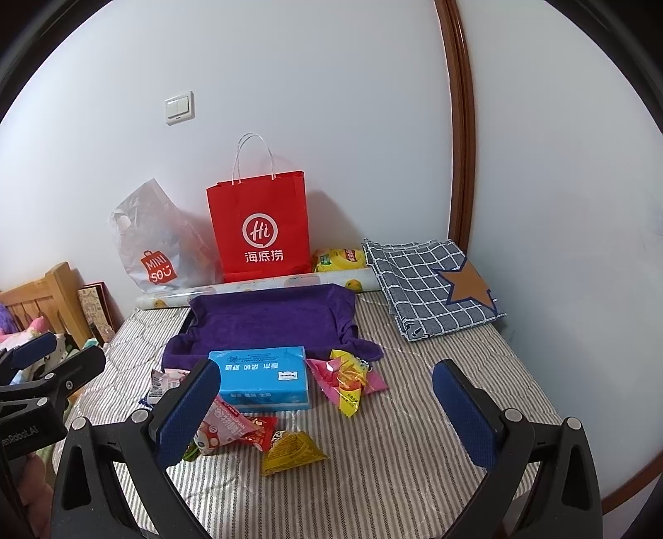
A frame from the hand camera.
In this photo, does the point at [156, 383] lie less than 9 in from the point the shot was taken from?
Nope
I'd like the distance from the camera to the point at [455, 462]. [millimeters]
The depth is 239 mm.
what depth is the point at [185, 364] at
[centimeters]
That's 37.8 cm.
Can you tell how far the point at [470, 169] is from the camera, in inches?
About 23.4 in from the camera.
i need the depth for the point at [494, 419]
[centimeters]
The point at [494, 419] sits about 6.2 cm away.
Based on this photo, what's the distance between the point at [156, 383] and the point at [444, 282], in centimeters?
Roughly 62.2 cm.
